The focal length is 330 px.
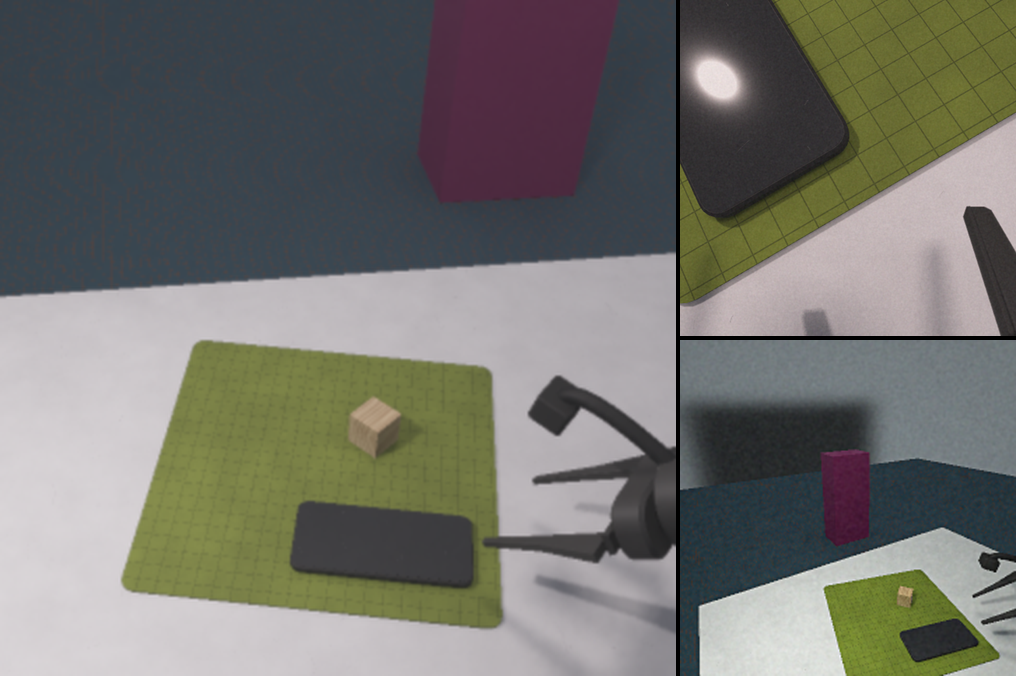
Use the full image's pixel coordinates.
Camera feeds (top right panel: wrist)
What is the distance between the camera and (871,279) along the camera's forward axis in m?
0.14

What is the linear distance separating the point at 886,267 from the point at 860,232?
0.02m

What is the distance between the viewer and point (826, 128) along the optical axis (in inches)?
5.61

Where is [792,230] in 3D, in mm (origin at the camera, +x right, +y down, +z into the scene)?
(-24, 27, 143)

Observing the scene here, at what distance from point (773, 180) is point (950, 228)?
0.256 ft

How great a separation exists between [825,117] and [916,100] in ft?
0.14

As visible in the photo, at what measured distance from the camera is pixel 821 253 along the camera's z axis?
14.2 centimetres

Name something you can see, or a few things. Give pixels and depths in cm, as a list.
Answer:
- phone (731, 96): 15.1 cm

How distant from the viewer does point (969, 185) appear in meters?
0.14

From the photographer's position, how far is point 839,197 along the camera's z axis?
0.14 m

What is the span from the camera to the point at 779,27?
0.16 m

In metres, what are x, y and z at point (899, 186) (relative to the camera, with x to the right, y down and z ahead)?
(0.023, 0.008, 0.145)

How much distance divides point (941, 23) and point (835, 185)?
93mm

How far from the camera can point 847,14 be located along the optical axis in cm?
16.3

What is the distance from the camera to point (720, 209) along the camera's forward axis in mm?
140
